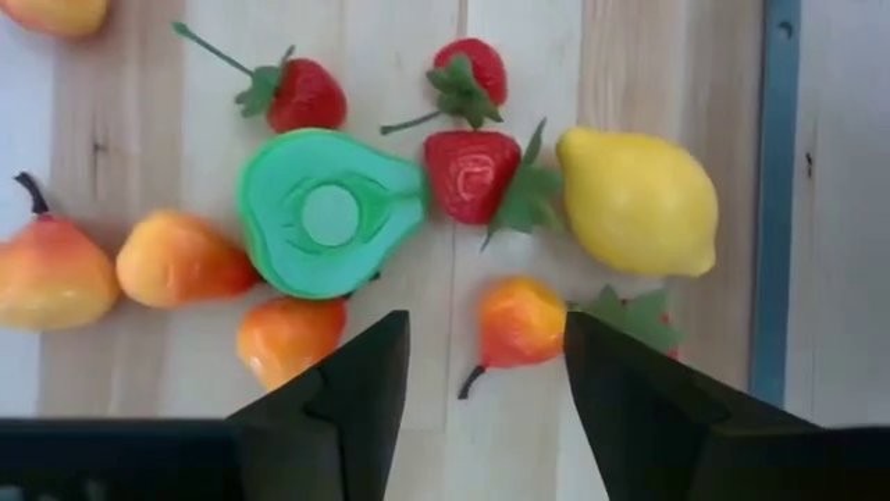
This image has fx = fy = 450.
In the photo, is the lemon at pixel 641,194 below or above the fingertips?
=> The lemon at pixel 641,194 appears above the fingertips in the photo.
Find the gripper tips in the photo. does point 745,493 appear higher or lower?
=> In the photo, point 745,493 appears lower than the gripper tips.
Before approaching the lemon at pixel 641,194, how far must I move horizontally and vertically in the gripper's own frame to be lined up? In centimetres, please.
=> It's 4.9 centimetres to the right and 2.4 centimetres up.
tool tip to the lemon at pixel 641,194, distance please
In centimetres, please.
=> About 6.8 centimetres from the lemon at pixel 641,194.
